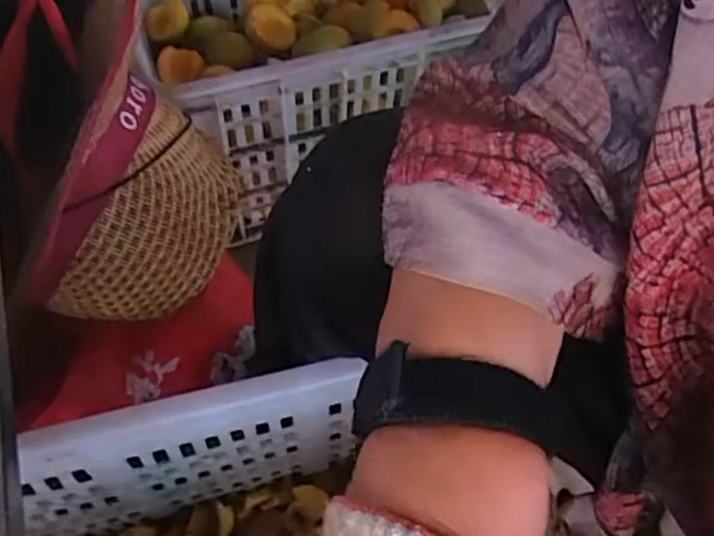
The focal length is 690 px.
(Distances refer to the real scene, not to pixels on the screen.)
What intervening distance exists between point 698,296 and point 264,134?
0.523 m

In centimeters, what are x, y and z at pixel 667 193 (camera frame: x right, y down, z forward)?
(10.4, -2.5, 22.8)

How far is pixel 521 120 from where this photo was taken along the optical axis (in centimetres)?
25.2

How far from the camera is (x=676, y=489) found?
0.282 meters

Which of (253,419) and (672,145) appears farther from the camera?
(253,419)

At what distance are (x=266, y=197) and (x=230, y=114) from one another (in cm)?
15.4

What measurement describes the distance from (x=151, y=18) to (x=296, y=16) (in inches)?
7.94

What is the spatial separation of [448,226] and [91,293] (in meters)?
0.353

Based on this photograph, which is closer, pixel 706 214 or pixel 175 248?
pixel 706 214

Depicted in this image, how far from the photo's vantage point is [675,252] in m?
0.245

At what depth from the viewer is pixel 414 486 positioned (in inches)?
8.06

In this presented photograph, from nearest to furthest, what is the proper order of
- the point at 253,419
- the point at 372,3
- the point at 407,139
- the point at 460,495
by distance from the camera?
the point at 460,495, the point at 407,139, the point at 253,419, the point at 372,3

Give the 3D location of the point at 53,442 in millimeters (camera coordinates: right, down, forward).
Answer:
(-188, 107, 443)

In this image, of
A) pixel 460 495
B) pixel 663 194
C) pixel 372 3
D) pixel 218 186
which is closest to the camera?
pixel 460 495

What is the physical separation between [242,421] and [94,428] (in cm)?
9.3

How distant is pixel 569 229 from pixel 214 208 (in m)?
0.347

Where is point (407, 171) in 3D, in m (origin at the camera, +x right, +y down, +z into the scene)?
(0.019, -0.037, 0.260)

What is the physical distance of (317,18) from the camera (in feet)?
2.927

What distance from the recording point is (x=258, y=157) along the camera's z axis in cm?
71.4

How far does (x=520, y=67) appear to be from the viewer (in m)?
0.245

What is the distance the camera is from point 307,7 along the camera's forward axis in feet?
3.054

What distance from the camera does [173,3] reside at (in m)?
0.923

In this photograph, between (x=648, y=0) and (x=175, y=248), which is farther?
(x=175, y=248)
